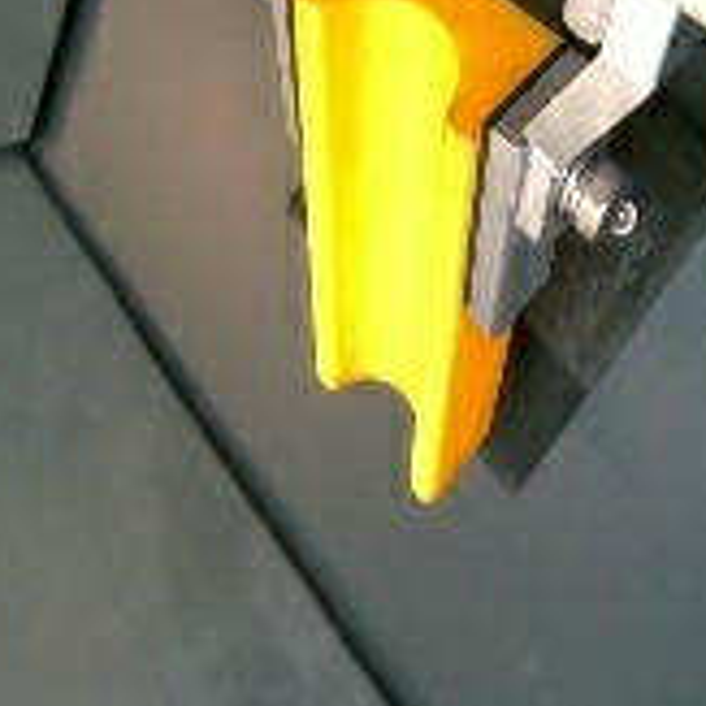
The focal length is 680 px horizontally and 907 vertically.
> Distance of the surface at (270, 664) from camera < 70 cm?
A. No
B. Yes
B
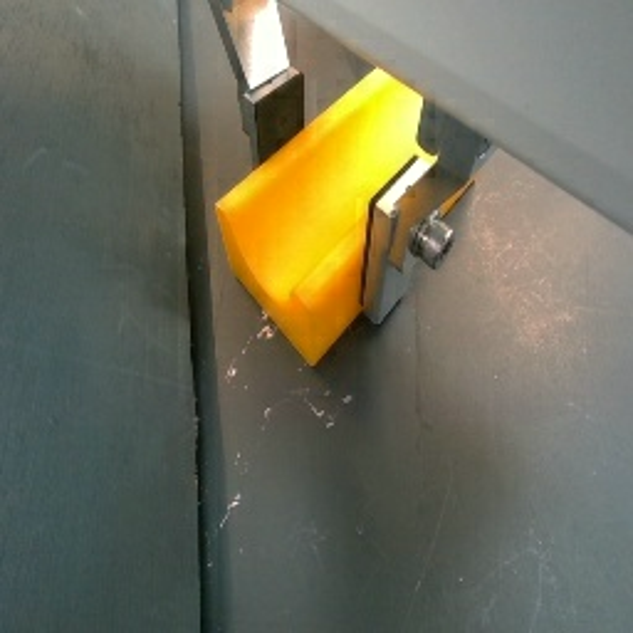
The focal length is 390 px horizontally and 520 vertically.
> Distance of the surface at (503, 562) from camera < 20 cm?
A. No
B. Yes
B
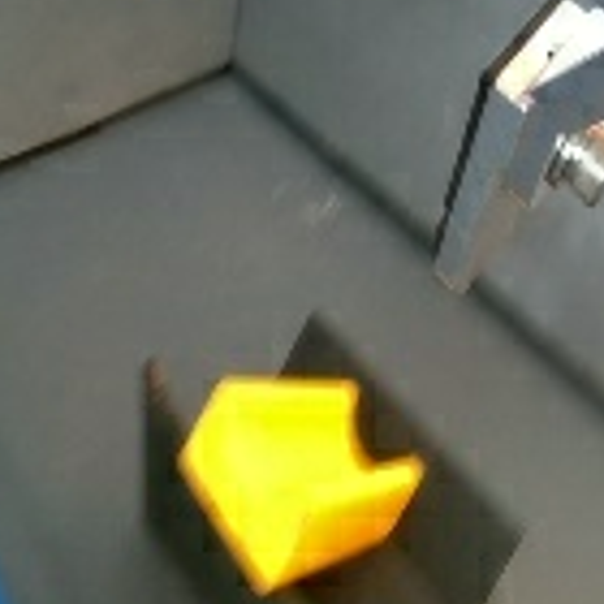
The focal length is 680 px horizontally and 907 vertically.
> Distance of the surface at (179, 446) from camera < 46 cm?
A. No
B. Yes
B
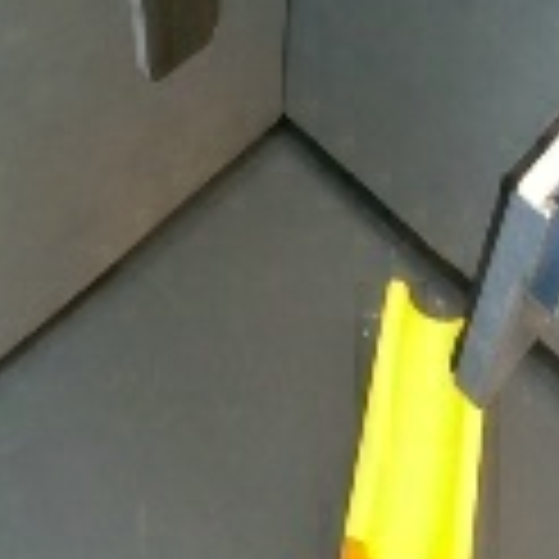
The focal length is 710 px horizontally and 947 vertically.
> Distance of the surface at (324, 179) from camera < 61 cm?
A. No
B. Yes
B
